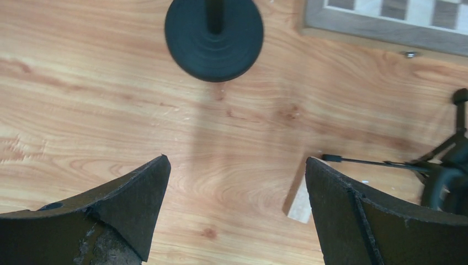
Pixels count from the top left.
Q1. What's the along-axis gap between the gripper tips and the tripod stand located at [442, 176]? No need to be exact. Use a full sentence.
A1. The approach-axis offset between the TCP and the tripod stand located at [442, 176] is 3 cm.

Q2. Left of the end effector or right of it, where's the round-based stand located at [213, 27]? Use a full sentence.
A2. In the photo, the round-based stand located at [213, 27] is found to the left of the gripper.

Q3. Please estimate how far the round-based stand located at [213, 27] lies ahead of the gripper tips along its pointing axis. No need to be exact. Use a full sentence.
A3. Counting only the direction the gripper points, the round-based stand located at [213, 27] is ahead of the jaw tips by 16 cm.

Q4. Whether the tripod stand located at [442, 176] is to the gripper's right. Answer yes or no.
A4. yes

